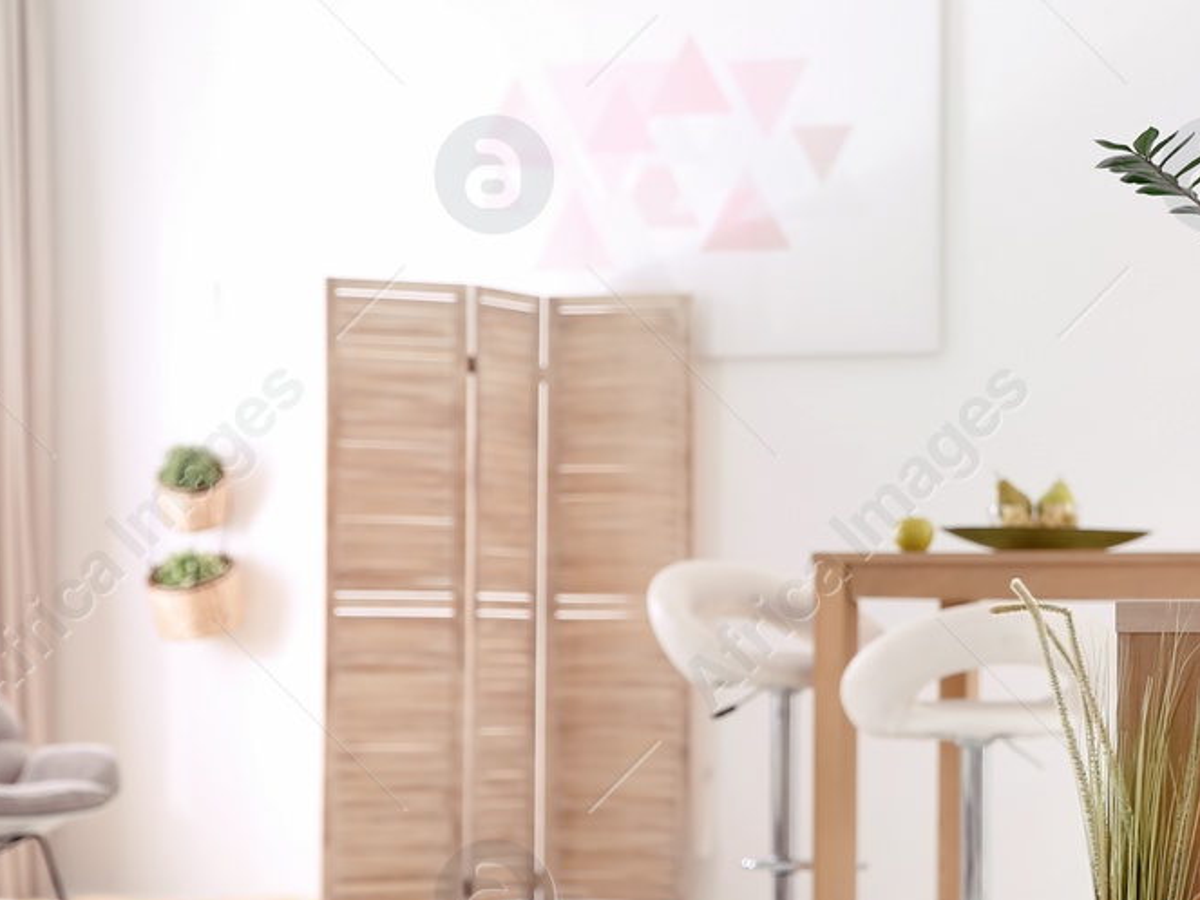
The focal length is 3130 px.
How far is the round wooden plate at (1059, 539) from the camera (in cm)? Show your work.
Edge pixels: (950, 534), (1147, 534)
True size ≈ 37.9 cm
Size in the image = 1147 - 950 = 197 px
Distance from the camera = focal length × true size / size in the image = 3130 × 37.9 / 197 = 602.2 cm
